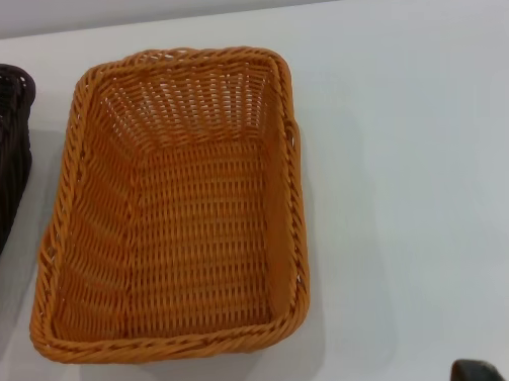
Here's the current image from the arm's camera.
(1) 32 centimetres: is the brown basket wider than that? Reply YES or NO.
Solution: NO
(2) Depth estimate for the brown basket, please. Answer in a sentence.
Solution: The estimated depth of the brown basket from the camera is 56.4 centimetres.
